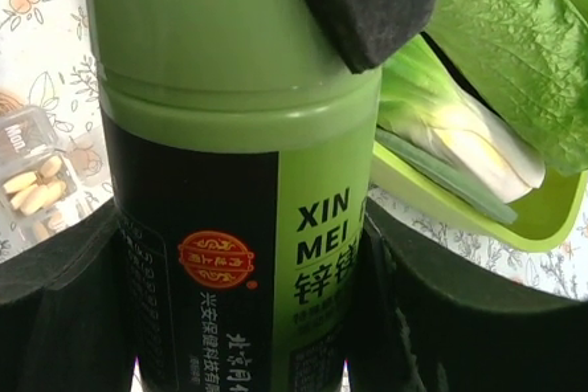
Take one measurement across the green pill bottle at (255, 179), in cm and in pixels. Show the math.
Actual span ≈ 4.5 cm
Edge pixels: (116, 200), (370, 162)
Span in the image = √((370 - 116)² + (200 - 162)²) = 257 px
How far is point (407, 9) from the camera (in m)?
0.07
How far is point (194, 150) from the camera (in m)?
0.08
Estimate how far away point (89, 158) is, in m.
0.32
